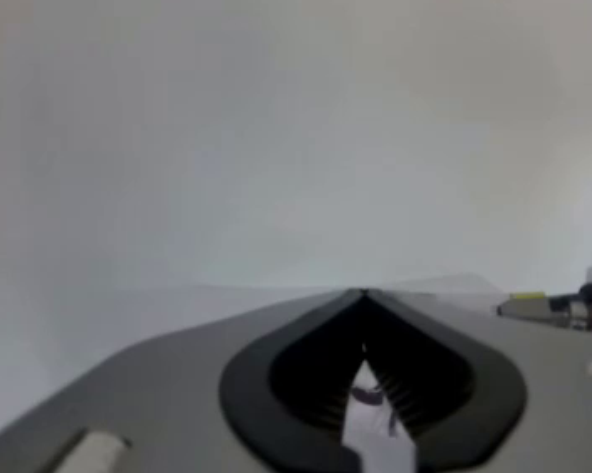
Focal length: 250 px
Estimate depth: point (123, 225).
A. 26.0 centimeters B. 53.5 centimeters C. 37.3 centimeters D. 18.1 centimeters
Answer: B. 53.5 centimeters
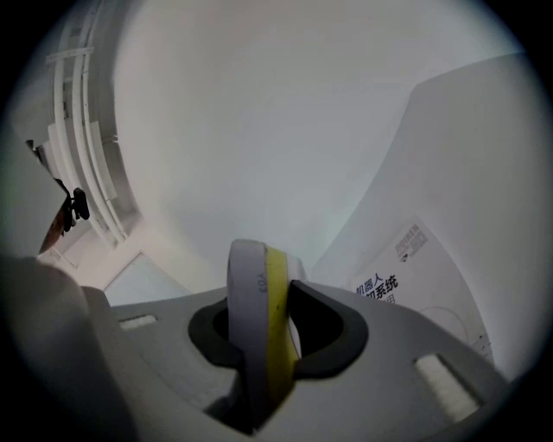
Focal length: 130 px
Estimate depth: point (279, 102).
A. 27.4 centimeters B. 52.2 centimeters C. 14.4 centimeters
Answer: A. 27.4 centimeters
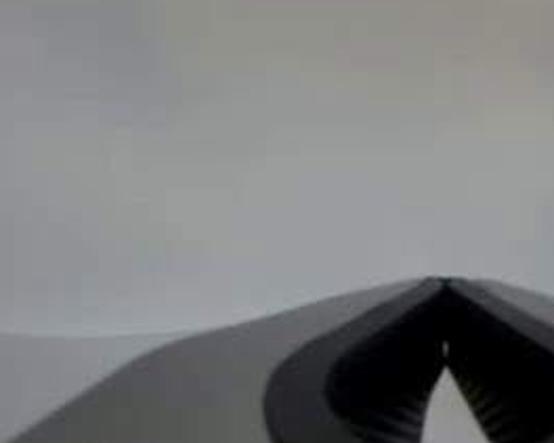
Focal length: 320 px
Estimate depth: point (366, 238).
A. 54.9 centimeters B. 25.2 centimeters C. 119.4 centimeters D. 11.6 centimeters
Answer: A. 54.9 centimeters
